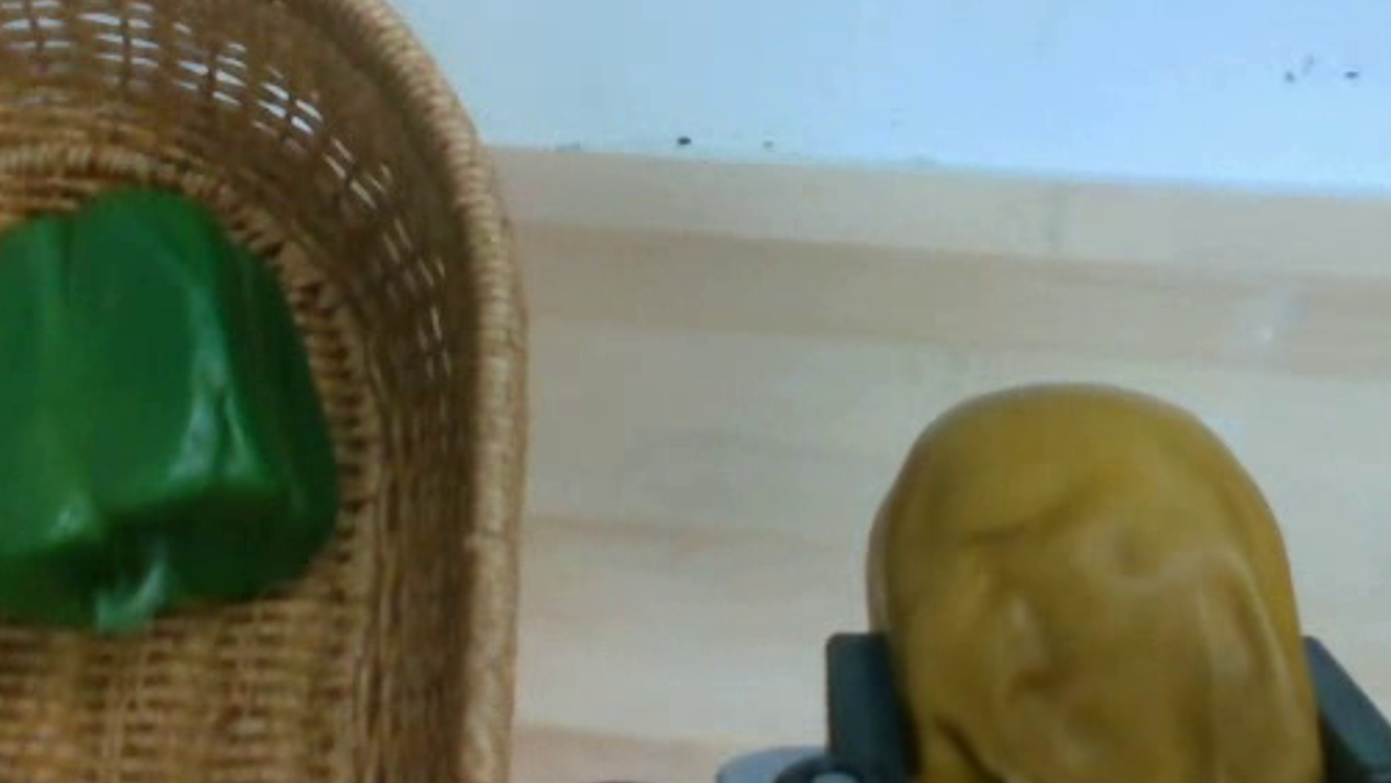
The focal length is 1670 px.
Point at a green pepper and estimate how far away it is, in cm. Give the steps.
Location: (123, 406)
Edges: (63, 213), (174, 609)
Span in pixels = sqrt((174 - 63)^2 + (609 - 213)^2) = 411 px
True span ≈ 8.3 cm
Distance = focal length * true span / span in pixels = 1670 * 8.3 / 411 = 33.7 cm
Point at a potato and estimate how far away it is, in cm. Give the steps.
Location: (1092, 673)
Edges: (912, 728), (1303, 657)
Span in pixels = sqrt((1303 - 912)^2 + (728 - 657)^2) = 397 px
True span ≈ 3.7 cm
Distance = focal length * true span / span in pixels = 1670 * 3.7 / 397 = 15.6 cm
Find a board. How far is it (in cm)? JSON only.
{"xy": [720, 420], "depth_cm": 39.1}
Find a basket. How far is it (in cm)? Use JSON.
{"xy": [442, 448], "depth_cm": 35.3}
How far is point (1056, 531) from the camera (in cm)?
15.7
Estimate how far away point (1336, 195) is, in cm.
40.5
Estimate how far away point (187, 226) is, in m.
0.340
